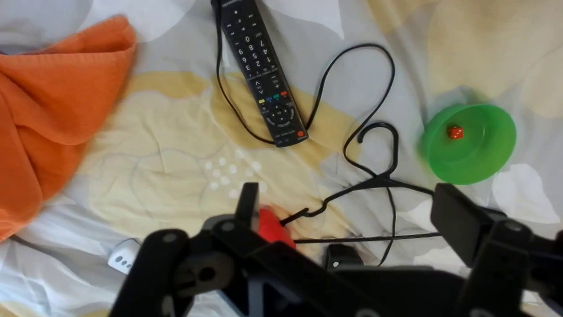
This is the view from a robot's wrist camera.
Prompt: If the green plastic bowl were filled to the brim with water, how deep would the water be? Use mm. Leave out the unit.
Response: 32

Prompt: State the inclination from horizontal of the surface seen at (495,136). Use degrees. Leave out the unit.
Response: 51

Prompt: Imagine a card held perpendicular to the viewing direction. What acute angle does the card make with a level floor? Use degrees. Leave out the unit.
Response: 28

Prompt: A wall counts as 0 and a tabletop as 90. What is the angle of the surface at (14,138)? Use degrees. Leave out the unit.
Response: 42

